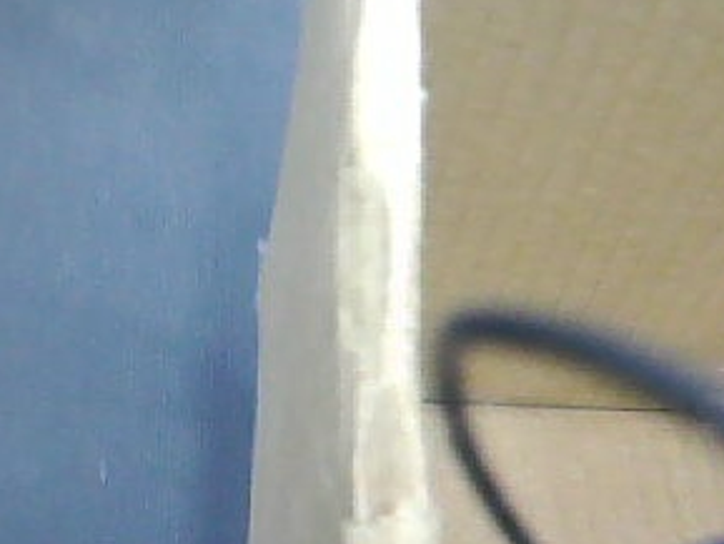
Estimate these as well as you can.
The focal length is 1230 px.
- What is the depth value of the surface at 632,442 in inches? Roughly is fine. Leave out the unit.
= 14
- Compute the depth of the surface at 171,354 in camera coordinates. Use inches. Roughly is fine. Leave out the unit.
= 21
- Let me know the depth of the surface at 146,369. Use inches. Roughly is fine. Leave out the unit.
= 22
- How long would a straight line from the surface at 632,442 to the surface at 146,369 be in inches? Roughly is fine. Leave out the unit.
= 10
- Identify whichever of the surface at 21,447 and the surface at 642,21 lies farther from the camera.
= surface at 21,447
